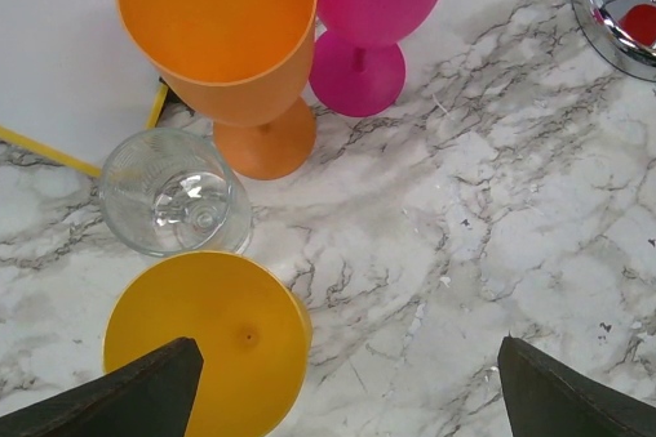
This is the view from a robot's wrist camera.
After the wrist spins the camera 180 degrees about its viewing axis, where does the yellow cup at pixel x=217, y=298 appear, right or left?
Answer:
Right
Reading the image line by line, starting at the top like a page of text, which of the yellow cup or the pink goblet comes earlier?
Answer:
The pink goblet
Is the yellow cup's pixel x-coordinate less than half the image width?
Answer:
Yes
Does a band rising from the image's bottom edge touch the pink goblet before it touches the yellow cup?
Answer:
No
